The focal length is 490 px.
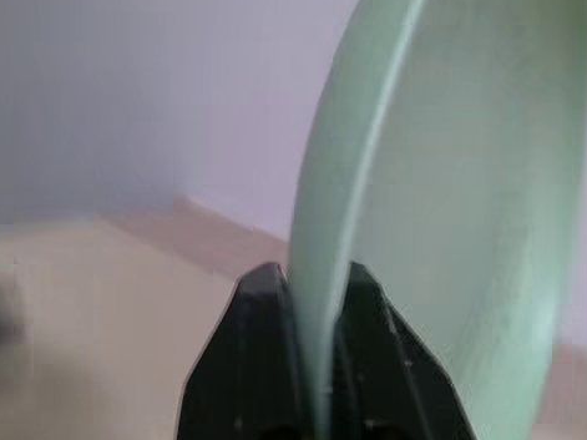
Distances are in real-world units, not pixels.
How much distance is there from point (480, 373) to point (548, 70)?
105mm

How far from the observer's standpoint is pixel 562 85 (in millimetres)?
179

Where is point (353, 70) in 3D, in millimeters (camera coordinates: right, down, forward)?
(8, -20, 70)

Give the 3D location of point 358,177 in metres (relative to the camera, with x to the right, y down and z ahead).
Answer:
(0.008, -0.005, 0.064)

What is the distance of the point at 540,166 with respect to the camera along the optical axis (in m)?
0.189

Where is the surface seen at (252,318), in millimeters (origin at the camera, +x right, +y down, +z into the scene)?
(-6, 14, 68)

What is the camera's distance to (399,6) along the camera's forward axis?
6.8cm

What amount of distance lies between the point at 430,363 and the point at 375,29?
0.045 meters

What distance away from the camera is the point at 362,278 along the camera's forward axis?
75 mm

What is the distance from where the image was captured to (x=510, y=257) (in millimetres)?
190

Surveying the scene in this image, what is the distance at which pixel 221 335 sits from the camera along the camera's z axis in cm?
6.5

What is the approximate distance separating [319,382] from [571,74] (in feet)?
0.533

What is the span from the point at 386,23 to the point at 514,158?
126 millimetres

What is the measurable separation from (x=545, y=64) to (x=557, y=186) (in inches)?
1.95

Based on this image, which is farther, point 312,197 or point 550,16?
point 550,16

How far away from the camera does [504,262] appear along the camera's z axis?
0.188 meters

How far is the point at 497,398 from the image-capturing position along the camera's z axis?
18.1 cm

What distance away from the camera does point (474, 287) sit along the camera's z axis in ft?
0.581

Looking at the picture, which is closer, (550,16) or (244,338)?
(244,338)

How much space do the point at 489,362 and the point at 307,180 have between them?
143 mm
